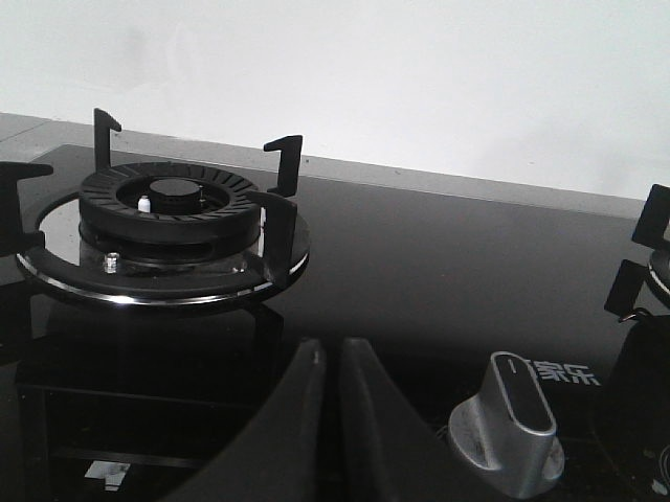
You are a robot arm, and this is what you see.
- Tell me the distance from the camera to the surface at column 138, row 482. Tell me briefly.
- That's 172 mm.
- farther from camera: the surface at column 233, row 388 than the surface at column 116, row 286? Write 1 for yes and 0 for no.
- 0
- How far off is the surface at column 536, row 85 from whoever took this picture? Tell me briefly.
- Roughly 559 mm from the viewpoint.
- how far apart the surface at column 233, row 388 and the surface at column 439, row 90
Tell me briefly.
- I'd say 433 mm.
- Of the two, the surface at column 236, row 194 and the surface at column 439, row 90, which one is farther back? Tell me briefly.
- The surface at column 439, row 90 is more distant.
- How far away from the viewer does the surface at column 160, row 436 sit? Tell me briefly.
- Its depth is about 191 mm.
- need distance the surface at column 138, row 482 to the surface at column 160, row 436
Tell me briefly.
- 20 mm or so.
